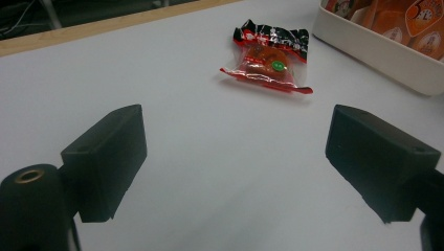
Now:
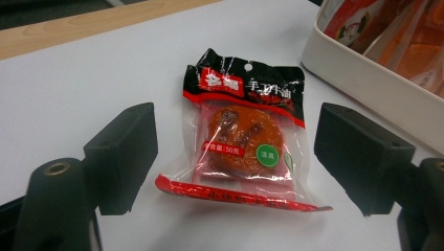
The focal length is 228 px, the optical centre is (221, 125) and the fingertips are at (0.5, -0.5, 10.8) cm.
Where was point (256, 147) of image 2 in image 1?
[272, 62]
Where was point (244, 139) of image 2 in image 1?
[265, 57]
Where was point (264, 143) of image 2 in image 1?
[277, 60]
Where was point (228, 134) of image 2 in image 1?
[257, 55]
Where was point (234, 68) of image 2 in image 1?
[263, 30]
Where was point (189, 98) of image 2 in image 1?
[236, 43]
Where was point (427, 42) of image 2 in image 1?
[394, 9]
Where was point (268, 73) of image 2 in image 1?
[285, 34]
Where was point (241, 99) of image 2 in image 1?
[266, 44]
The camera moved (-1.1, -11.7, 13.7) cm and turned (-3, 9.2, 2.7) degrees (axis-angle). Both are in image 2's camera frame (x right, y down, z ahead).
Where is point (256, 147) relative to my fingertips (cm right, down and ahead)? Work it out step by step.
Same point in image 1: (272, 62)
Lens distortion: small
Without the rotation = (272, 62) rotated by (3, -9.2, -2.7) degrees = (232, 49)
Shift in y = 49 - 147 = -98 px
Pixels from centre = 49 - 125 = -76 px
Depth = (focal length · move down - pixels from centre · move ahead) / shift = (228 · (-11.7) - (-76) · 13.7) / (-98) = (-2667.6 - (-1041.2)) / (-98) = -1626.4 / (-98) = 16.6 cm
Right of the camera = (x - centre x) · depth / focal length = (256 - 221) · 16.6 / 228 = 2.5 cm
Down from the camera = (y - centre y) · depth / focal length = (147 - 125) · 16.6 / 228 = 1.6 cm
Offset = (right, down, depth) - fingertips = (2.5, 1.6, 16.6) - (0.5, -0.5, 10.8) = (2.0, 2.1, 5.8) cm
Between the fingers? no
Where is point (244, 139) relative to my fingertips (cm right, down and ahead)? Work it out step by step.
Same point in image 1: (265, 57)
Lens distortion: small
Without the rotation = (265, 57) rotated by (3, -9.2, -2.7) degrees = (225, 44)
Shift in y = 44 - 139 = -95 px
Pixels from centre = 44 - 125 = -81 px
Depth = (focal length · move down - pixels from centre · move ahead) / shift = (228 · (-11.7) - (-81) · 13.7) / (-95) = (-2667.6 - (-1109.7)) / (-95) = -1557.9 / (-95) = 16.4 cm
Right of the camera = (x - centre x) · depth / focal length = (244 - 221) · 16.4 / 228 = 1.7 cm
Down from the camera = (y - centre y) · depth / focal length = (139 - 125) · 16.4 / 228 = 1.0 cm
Offset = (right, down, depth) - fingertips = (1.7, 1.0, 16.4) - (0.5, -0.5, 10.8) = (1.2, 1.5, 5.6) cm
Between the fingers? no
